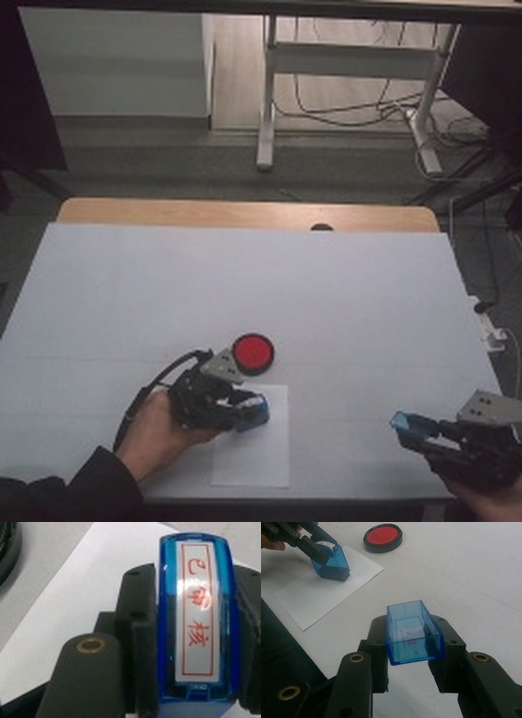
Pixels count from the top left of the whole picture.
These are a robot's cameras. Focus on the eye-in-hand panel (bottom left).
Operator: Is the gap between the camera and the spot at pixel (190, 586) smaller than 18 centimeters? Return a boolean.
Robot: True
